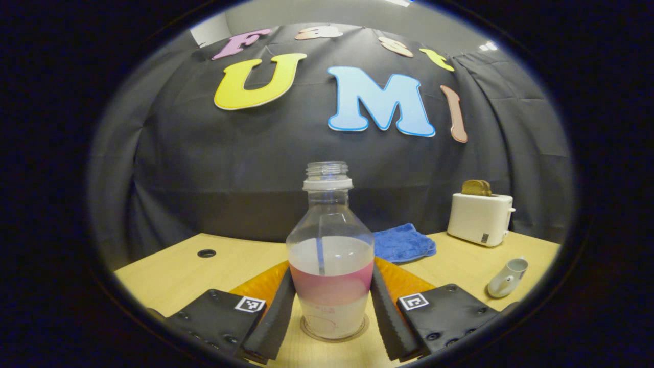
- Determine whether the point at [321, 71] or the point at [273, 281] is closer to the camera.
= point at [273, 281]
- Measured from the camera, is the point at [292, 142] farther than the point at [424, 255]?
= Yes.
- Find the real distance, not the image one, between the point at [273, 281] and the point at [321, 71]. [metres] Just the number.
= 0.664
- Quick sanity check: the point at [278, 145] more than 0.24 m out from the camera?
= Yes.
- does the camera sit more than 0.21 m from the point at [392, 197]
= Yes.
